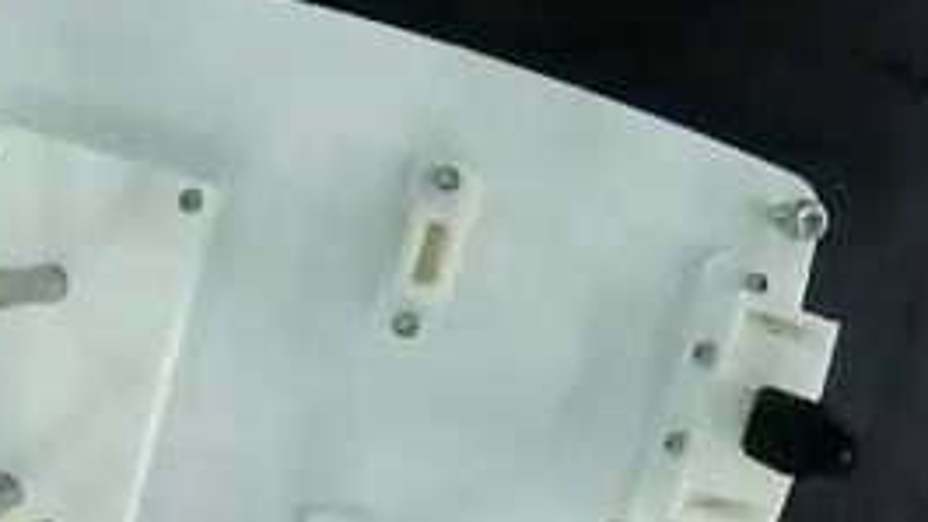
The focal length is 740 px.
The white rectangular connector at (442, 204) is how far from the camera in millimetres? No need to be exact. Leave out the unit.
150
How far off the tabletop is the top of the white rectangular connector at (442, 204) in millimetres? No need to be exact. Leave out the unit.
21
